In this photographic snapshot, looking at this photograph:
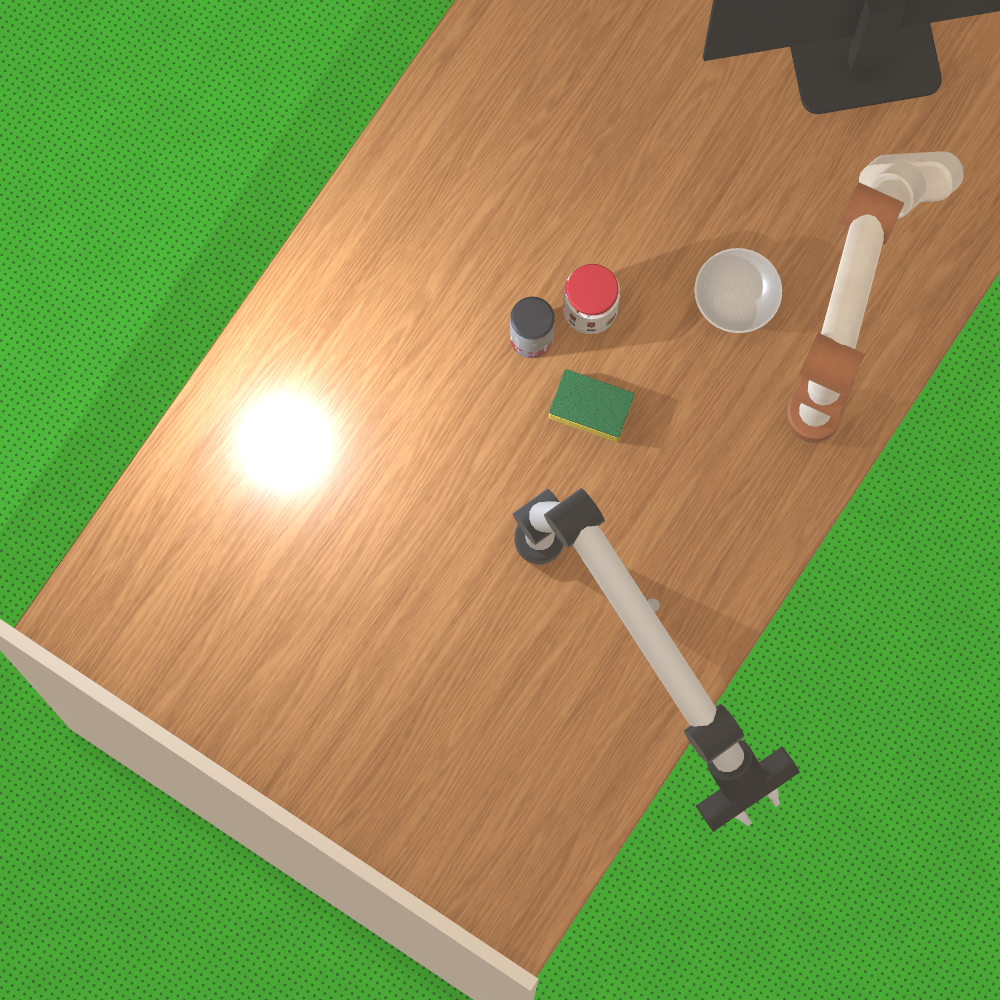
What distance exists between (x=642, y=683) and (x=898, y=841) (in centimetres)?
107.2

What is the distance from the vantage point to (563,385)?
5.117 meters

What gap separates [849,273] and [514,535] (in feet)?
2.513

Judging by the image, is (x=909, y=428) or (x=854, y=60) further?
(x=909, y=428)

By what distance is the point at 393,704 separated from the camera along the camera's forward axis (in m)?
5.058

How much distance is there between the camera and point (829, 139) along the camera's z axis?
17.181 feet

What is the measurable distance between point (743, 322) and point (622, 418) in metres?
0.245

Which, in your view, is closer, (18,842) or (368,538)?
(368,538)

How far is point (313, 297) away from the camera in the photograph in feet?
17.007

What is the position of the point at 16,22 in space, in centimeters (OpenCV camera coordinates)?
(-89.0, -87.9, 626.2)

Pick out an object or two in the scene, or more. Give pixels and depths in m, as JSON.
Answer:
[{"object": "jar", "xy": [591, 299], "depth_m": 5.064}, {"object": "bowl", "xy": [738, 290], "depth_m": 5.184}]

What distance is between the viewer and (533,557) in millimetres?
5068

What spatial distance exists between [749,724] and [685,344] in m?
1.058

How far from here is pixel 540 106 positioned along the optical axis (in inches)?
206.54

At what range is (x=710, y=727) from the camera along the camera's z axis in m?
4.649

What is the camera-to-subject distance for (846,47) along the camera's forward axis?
17.246ft

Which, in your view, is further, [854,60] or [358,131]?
[358,131]

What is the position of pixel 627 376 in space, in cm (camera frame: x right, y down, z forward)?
(19.3, -18.7, 516.0)
